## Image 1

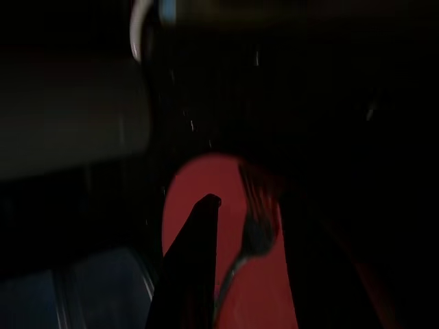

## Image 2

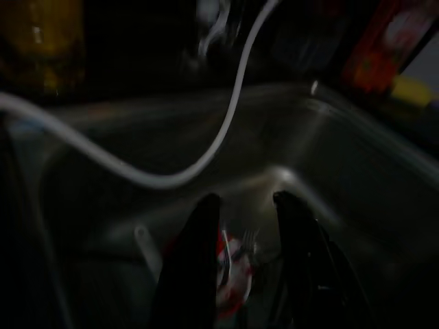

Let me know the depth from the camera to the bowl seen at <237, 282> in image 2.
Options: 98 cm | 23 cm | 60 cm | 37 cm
37 cm
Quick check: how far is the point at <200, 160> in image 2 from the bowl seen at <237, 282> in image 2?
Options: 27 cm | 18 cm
18 cm
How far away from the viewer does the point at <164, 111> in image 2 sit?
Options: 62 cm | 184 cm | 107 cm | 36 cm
36 cm
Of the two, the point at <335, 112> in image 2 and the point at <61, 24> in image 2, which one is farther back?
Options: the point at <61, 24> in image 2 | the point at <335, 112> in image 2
the point at <335, 112> in image 2
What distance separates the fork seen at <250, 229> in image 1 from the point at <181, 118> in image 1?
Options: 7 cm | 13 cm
13 cm
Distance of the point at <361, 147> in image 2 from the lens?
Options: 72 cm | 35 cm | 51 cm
51 cm
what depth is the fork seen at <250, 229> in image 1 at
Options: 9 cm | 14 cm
14 cm
